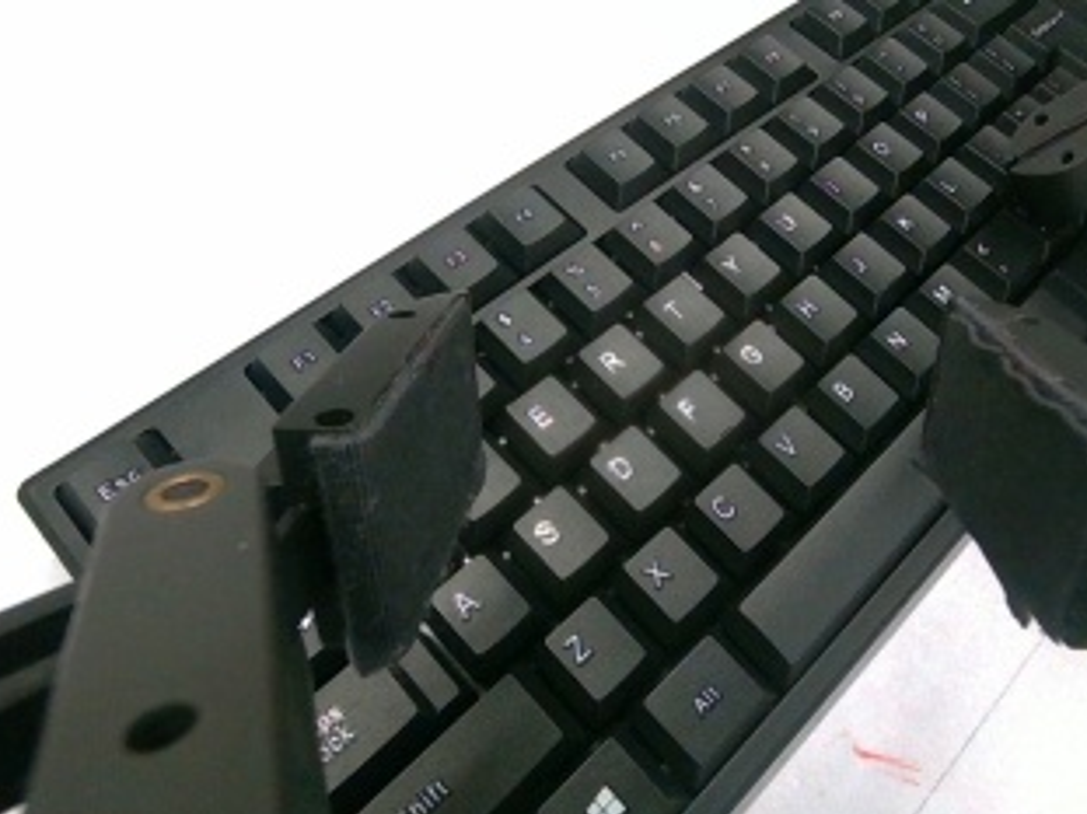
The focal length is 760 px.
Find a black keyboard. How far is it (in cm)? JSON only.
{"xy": [711, 270], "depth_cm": 16.9}
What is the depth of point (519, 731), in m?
0.12
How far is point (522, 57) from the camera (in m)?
0.22
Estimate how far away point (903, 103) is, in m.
0.20
